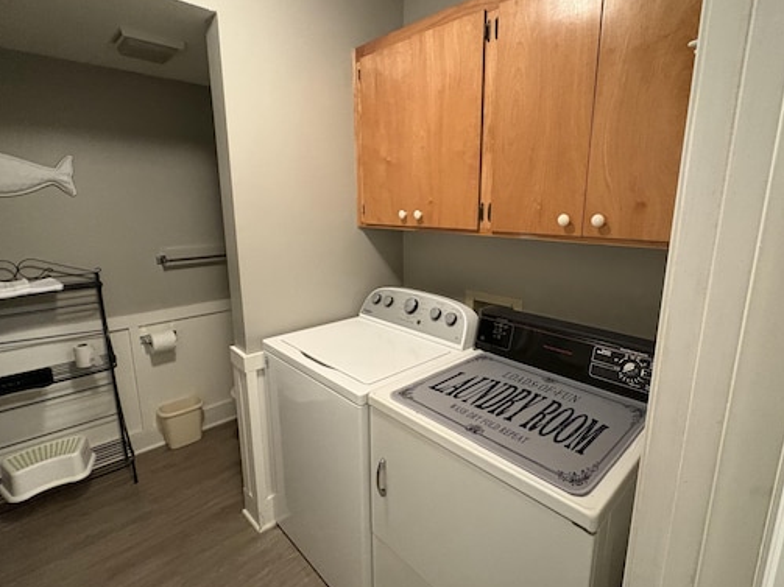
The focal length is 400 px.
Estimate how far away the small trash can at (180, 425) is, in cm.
241.6
